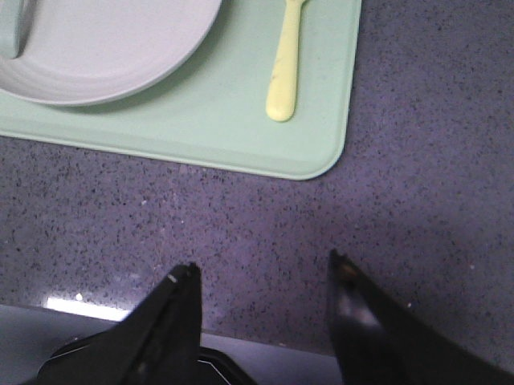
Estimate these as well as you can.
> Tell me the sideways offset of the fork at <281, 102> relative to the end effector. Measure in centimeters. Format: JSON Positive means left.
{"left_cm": -1.6}
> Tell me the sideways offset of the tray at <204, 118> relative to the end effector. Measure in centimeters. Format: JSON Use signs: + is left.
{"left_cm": 4.4}
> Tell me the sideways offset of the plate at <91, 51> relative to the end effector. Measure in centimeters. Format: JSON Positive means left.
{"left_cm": 13.8}
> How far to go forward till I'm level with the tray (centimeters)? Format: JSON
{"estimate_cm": 21.1}
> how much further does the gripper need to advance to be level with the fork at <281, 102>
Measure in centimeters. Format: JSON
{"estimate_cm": 21.1}
